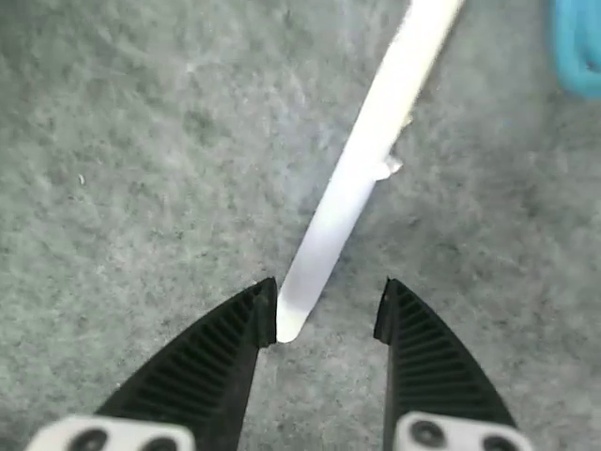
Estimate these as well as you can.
**Is the spot at (265, 353) further away from the camera than the spot at (376, 28)?
1: No 2: Yes**
2

**Is the spot at (479, 214) further away from the camera than the spot at (235, 329)?
1: Yes 2: No**
1

**How far away from the viewer does the spot at (104, 50) sit?
1: 5.4cm 2: 11.9cm 3: 26.0cm**
2

**Estimate how far from the lens the spot at (118, 163) is.
1: 18.9cm 2: 8.8cm 3: 27.7cm 4: 12.9cm**
4

**Give me the depth of the white pen at (372, 168).
1: 37.5cm 2: 12.3cm 3: 7.0cm 4: 21.5cm**
2

